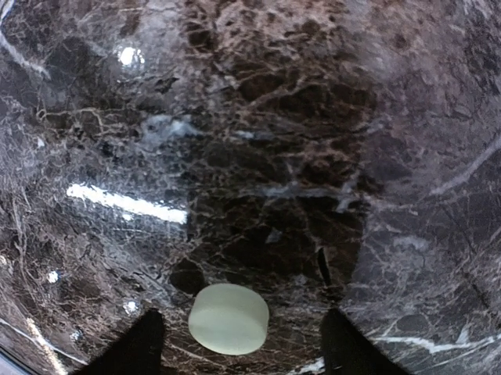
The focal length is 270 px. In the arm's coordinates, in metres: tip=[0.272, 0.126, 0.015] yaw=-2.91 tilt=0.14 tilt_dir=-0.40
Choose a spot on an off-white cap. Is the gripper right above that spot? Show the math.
Off-white cap: at (228, 318)
Going straight down, the gripper lands at: (244, 324)
Error right in the image ~ -0.004 m
Error up in the image ~ 0.007 m
Image right, in the arm's axes = (cos(yaw), sin(yaw)) = (cos(-2.91), sin(-2.91)) = (-0.973, -0.230)
Image up, in the arm's axes = (-sin(yaw), cos(yaw)) = (0.230, -0.973)
Move = error right * image right + error up * image up = -0.004 * (-0.973, -0.230) + 0.007 * (0.230, -0.973) = (0.006, -0.006) m
New position = tip + move = (0.272, 0.126) + (0.006, -0.006) = (0.278, 0.120) m
Distance to move = sqrt(0.006**2 + (-0.006)**2) = 0.008 m
Lined up (within 0.02 m)? 0.008 < 0.02, so yes
